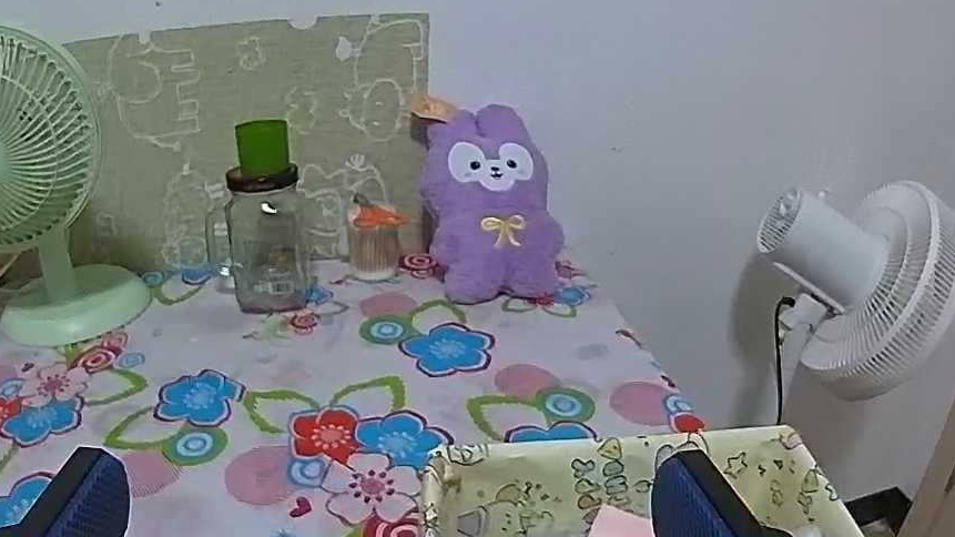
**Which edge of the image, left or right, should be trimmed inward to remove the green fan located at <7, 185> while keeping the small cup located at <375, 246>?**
left

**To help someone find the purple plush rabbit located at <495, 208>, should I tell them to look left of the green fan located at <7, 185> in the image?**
no

